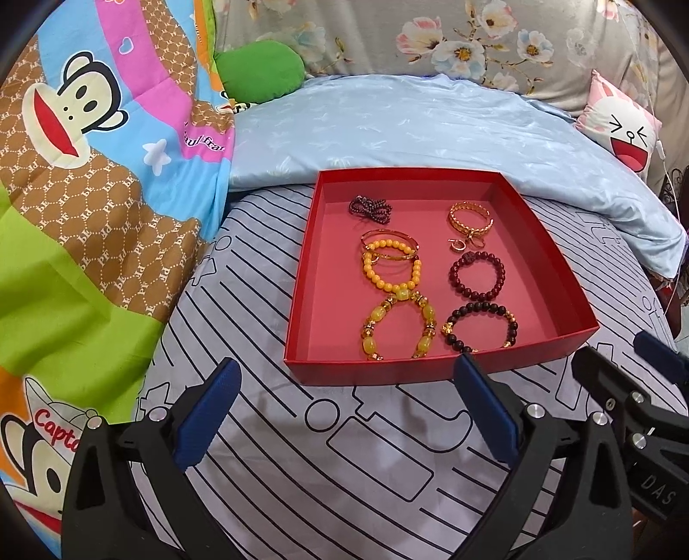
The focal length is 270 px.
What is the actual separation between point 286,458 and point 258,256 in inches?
8.21

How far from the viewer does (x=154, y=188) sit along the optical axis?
0.293 metres

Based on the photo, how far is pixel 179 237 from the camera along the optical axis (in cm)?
28.5

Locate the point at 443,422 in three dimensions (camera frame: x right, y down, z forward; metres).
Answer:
(0.071, 0.102, 0.161)

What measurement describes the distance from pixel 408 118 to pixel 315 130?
0.658 ft

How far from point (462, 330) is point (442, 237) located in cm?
11.8

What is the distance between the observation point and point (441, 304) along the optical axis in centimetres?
22.6

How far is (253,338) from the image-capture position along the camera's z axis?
8.63 inches

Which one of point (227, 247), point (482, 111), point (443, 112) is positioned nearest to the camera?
point (227, 247)

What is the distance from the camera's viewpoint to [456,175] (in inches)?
11.82

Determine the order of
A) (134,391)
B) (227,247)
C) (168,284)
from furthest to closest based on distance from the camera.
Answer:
(227,247)
(168,284)
(134,391)

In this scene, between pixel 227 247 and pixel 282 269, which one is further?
pixel 227 247

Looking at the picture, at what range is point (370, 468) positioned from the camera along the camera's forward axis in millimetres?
147

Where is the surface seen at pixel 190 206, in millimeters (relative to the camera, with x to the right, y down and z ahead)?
(-218, -103, 320)

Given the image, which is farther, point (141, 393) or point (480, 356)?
point (141, 393)

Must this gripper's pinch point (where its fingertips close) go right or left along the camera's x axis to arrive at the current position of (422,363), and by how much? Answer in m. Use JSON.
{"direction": "right", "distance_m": 0.047}

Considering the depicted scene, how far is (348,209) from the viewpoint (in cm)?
32.4

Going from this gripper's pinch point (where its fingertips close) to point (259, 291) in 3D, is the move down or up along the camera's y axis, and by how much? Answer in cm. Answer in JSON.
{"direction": "up", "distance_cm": 2.3}

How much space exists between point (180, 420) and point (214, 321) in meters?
0.185

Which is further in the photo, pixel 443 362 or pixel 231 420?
pixel 231 420

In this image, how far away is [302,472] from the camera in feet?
0.482

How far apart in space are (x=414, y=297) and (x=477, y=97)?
86.5 centimetres

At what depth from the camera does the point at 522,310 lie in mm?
210

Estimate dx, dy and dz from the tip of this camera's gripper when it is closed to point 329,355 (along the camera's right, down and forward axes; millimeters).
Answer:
(-12, 25, 74)

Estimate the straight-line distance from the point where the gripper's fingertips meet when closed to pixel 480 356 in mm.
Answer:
87

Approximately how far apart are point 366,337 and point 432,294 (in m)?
0.077

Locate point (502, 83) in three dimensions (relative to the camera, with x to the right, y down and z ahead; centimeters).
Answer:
(65.4, -81.4, 72.0)
